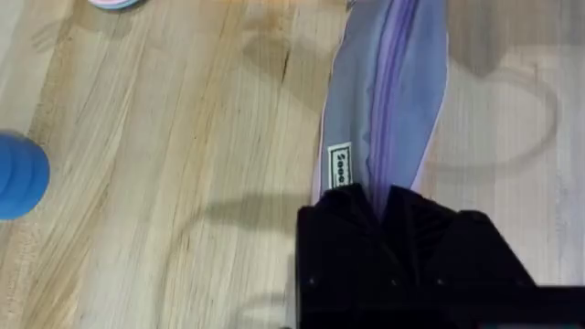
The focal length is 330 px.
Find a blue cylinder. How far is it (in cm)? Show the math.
Position in the image: (23, 156)
Opposite edges: (24, 137), (24, 214)
Size in the image = 214 - 137 = 77 px
Real size ≈ 6.7 cm
Depth = focal length × real size / size in the image = 330 × 6.7 / 77 = 28.7 cm
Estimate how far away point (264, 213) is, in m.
0.28
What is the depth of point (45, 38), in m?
0.33
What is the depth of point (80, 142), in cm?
30.3
